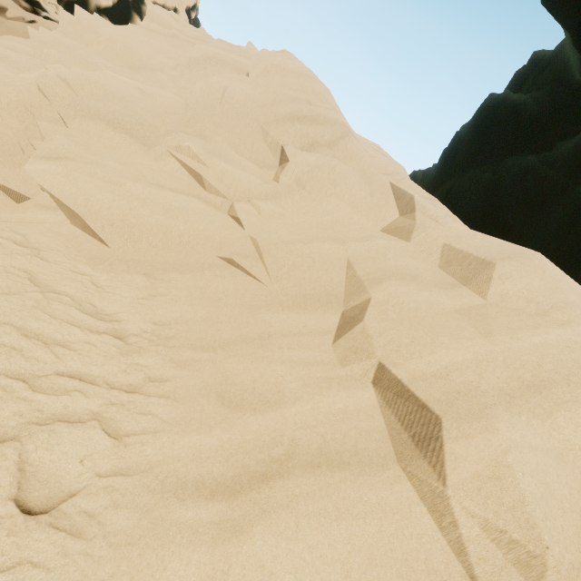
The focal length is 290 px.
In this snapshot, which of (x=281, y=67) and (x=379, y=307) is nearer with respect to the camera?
(x=379, y=307)

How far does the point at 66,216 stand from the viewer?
3652 millimetres

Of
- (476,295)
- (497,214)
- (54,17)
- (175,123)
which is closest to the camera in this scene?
(476,295)

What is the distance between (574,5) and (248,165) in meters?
8.35

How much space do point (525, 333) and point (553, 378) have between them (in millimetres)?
473

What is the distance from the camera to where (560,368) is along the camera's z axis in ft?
6.84

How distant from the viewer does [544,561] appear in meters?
1.34

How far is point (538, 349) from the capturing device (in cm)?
223

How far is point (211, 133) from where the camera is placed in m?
4.73

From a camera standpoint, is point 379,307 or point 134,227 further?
point 134,227

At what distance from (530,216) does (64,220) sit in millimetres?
11989

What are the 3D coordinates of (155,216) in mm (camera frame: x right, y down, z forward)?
(-1734, -952, 3736)

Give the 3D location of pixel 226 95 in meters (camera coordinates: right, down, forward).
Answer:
(-1.11, -3.37, 5.03)

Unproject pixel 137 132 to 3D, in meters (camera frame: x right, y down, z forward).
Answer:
(-2.33, -2.41, 4.42)

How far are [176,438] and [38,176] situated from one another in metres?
3.45

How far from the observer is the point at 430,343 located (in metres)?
2.45

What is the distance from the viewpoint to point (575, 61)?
360 inches

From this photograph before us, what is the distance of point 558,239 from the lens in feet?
26.9

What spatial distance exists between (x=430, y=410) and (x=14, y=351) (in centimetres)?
305

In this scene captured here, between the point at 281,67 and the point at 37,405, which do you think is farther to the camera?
the point at 281,67

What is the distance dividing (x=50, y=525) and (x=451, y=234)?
4.48 m

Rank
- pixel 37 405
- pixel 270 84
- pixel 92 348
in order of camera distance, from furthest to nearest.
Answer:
1. pixel 270 84
2. pixel 92 348
3. pixel 37 405

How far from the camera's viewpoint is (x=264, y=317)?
3221 millimetres
